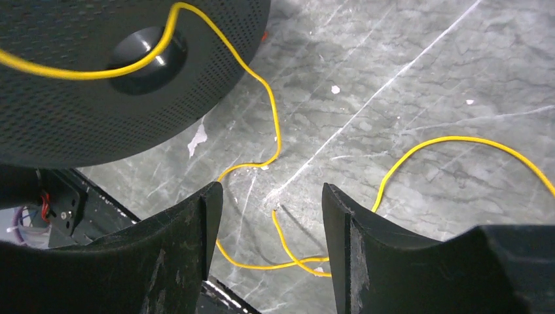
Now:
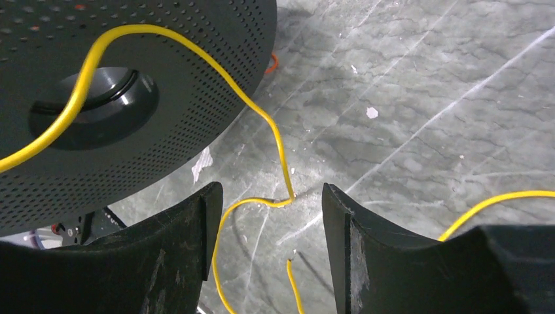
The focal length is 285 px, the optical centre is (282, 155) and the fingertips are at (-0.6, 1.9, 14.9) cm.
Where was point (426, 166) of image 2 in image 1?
[375, 126]
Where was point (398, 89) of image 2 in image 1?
[353, 71]
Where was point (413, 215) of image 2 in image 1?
[367, 164]
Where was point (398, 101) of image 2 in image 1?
[354, 80]
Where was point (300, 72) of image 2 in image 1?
[280, 61]
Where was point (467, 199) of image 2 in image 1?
[403, 148]
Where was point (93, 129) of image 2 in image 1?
[134, 82]
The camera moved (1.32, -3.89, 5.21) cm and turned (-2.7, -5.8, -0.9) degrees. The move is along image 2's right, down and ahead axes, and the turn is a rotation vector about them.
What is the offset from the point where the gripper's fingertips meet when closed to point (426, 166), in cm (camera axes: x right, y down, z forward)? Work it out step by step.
In image 1: (375, 126)
Lens distortion: small
With the camera's turn undone = (375, 126) rotated by (2.7, 5.8, 0.9) degrees = (409, 113)
Shift in y = 113 - 166 = -53 px
Pixels from centre = 113 - 155 = -42 px
Depth = (focal length × move down - pixels from centre × move ahead) / shift = (285 × (-3.89) - (-42) × 5.21) / (-53) = (-1108.65 - (-218.82)) / (-53) = -889.83 / (-53) = 16.8 cm
Right of the camera = (x - centre x) × depth / focal length = (426 - 282) × 16.8 / 285 = 8.5 cm
Down from the camera = (y - centre y) × depth / focal length = (166 - 155) × 16.8 / 285 = 0.6 cm
From the fingertips = (right, down, depth) - fingertips = (8.5, 0.6, 16.8) - (-0.6, 1.9, 14.9) = (9.1, -1.3, 1.9) cm
If I closed now, would that point be between the fingertips? no
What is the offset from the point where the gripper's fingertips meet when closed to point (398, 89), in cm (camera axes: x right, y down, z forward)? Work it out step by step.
In image 1: (353, 71)
Lens distortion: small
With the camera's turn undone = (353, 71) rotated by (2.7, 5.8, 0.9) degrees = (387, 55)
Shift in y = 55 - 89 = -34 px
Pixels from centre = 55 - 155 = -100 px
Depth = (focal length × move down - pixels from centre × move ahead) / shift = (285 × (-3.89) - (-100) × 5.21) / (-34) = (-1108.65 - (-521)) / (-34) = -587.65 / (-34) = 17.3 cm
Right of the camera = (x - centre x) × depth / focal length = (398 - 282) × 17.3 / 285 = 7.0 cm
Down from the camera = (y - centre y) × depth / focal length = (89 - 155) × 17.3 / 285 = -4.0 cm
From the fingertips = (right, down, depth) - fingertips = (7.0, -4.0, 17.3) - (-0.6, 1.9, 14.9) = (7.6, -5.9, 2.4) cm
If I closed now, would that point be between the fingertips? no
